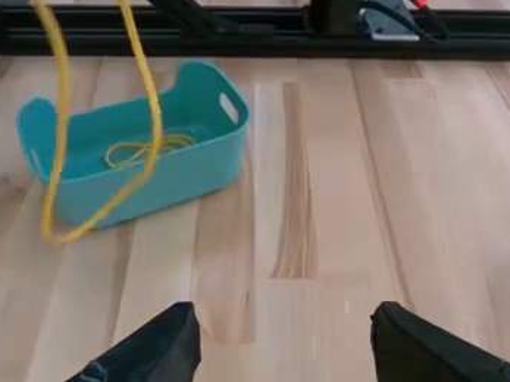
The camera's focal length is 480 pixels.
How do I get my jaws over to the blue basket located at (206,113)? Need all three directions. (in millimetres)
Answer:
46 mm left, 18 mm up and 315 mm forward
